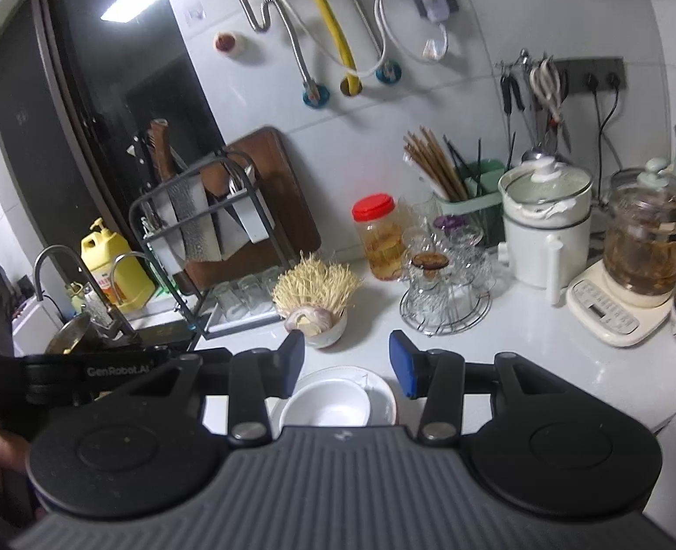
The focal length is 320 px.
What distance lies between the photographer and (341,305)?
0.566m

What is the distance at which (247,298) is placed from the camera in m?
0.760

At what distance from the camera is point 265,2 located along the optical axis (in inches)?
17.84

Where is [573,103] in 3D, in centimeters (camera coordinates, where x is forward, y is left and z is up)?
(52.7, -55.7, 39.8)

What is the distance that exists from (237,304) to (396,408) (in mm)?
512

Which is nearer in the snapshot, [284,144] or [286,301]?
[286,301]

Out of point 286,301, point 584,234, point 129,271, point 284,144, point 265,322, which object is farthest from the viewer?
point 129,271

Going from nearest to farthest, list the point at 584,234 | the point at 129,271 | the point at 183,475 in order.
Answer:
the point at 183,475
the point at 584,234
the point at 129,271

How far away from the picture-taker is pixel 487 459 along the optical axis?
4.6 centimetres

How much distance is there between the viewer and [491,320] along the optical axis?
0.503 meters

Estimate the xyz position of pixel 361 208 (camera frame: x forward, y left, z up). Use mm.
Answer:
(653, -49, 137)

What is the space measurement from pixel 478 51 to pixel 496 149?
227 millimetres

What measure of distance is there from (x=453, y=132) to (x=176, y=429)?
715 millimetres

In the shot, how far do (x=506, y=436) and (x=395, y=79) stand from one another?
662mm

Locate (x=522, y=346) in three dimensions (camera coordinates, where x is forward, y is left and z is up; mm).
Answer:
(435, -286, -115)

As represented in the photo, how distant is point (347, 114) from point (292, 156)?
6.03 inches

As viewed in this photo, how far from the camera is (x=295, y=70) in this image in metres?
0.562

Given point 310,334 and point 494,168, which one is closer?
point 310,334

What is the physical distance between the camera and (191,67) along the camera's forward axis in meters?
0.566

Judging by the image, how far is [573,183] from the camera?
396 millimetres

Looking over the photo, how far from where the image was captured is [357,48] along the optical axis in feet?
1.707

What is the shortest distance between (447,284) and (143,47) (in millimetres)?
970

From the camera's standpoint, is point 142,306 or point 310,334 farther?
point 142,306
